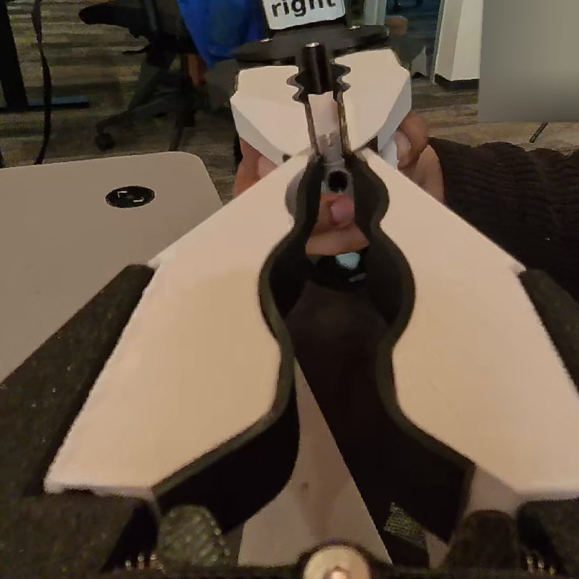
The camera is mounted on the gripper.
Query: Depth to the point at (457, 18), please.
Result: 269.6 centimeters.
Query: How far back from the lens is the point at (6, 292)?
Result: 35.0 centimeters.
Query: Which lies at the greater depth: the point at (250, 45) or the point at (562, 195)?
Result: The point at (562, 195).
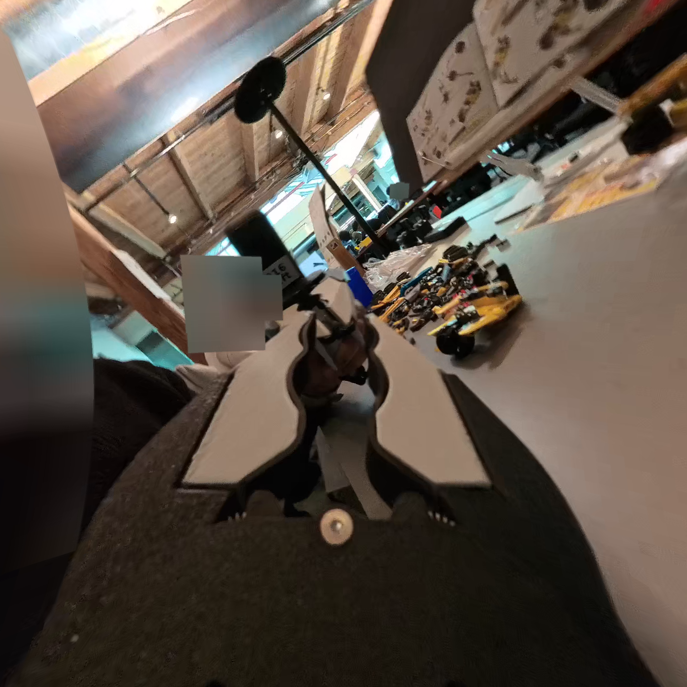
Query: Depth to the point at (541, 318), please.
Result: 24.5 centimeters.
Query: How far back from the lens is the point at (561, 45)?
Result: 31.6 centimeters.
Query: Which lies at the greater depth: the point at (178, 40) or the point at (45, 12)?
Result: The point at (178, 40).
